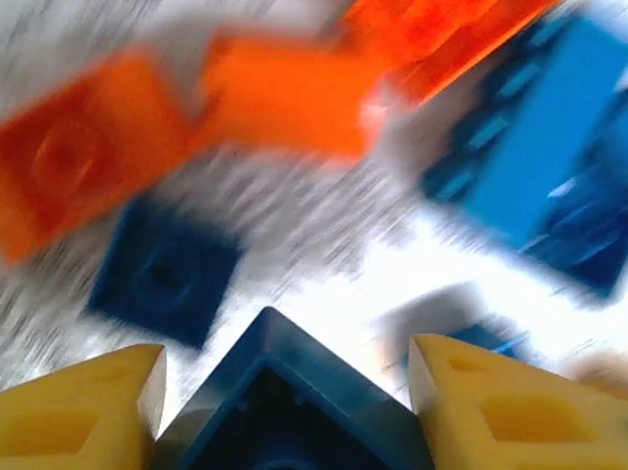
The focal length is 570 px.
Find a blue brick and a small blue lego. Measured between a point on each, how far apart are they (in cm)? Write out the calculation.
Blue brick: pixel (163, 279), depth ≈ 14.3 cm
Small blue lego: pixel (518, 145), depth ≈ 13.8 cm
Offset in the image plane ≈ 9.4 cm
Depth offset = 14.3 - 13.8 = 0.5 cm
Distance = sqrt(offset in the image plane^2 + depth offset^2) = sqrt(9.4^2 + 0.5^2) = 9.4 cm
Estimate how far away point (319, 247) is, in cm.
16.5
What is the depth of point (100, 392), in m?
0.074
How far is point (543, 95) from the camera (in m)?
0.138
